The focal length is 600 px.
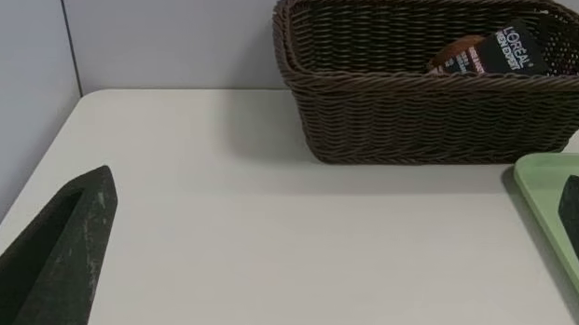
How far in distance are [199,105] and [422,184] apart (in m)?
0.26

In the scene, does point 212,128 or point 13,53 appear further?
point 212,128

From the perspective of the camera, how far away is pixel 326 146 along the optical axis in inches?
20.93

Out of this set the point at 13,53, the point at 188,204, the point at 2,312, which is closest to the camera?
the point at 2,312

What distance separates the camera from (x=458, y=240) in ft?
1.49

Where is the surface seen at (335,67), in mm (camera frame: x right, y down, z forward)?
(48, -99, 646)

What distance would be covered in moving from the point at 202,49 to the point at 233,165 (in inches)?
6.96

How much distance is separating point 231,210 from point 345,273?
11.5 centimetres

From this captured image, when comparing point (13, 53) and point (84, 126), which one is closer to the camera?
point (13, 53)

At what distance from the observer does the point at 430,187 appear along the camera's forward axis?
0.52 metres

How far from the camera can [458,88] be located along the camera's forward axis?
1.542 feet

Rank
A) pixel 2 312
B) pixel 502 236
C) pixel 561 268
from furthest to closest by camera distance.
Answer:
1. pixel 502 236
2. pixel 561 268
3. pixel 2 312

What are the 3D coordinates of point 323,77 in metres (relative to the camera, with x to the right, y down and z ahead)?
(0.027, -0.064, 0.467)

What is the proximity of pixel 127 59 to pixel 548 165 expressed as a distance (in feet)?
1.46

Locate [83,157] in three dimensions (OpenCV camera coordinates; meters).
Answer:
(-0.191, -0.004, 0.561)

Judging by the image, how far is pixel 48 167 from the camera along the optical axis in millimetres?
548

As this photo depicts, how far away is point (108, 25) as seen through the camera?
0.65 meters

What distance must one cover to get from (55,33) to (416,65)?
0.37 meters

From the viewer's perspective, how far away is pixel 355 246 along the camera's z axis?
44.9cm

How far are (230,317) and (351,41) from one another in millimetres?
352

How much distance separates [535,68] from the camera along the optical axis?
487 millimetres

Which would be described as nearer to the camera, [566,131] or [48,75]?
[566,131]

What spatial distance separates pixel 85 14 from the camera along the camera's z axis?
0.64 metres
